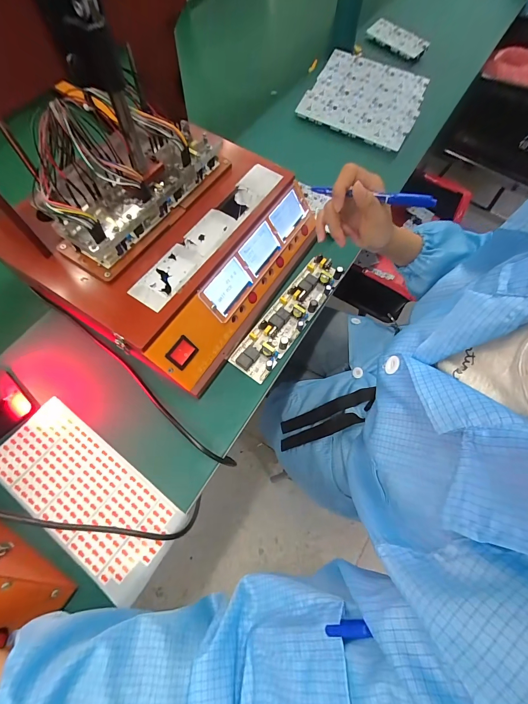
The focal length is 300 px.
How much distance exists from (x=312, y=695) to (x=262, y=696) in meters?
0.042

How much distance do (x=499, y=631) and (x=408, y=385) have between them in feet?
0.555

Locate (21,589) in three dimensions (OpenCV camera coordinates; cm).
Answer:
(-23.8, 23.3, 29.1)

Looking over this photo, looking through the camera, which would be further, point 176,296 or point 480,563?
point 176,296

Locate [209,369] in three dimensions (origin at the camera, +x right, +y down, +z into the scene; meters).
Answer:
(-0.076, 0.024, 0.410)

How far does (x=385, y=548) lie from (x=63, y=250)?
1.525 ft

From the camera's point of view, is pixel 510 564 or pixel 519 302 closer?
pixel 510 564

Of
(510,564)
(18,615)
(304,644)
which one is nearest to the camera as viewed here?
(510,564)

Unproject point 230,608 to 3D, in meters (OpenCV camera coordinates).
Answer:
(-0.033, 0.250, 0.290)

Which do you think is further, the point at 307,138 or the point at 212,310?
the point at 307,138

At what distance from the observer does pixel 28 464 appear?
1.223ft

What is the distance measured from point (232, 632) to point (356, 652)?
0.127m

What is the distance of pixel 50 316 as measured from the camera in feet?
1.467

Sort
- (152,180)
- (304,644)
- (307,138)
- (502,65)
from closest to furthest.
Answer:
(304,644), (152,180), (307,138), (502,65)

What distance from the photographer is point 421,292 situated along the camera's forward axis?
43.5 cm

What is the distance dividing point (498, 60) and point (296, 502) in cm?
150.9

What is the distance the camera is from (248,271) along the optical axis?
431mm

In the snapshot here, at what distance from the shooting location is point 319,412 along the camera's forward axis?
0.546 metres

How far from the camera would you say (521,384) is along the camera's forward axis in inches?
7.54

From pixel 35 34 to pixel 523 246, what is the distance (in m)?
0.460

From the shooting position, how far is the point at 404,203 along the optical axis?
0.326m

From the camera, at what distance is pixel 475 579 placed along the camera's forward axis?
0.163 metres

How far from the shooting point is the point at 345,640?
0.214 m
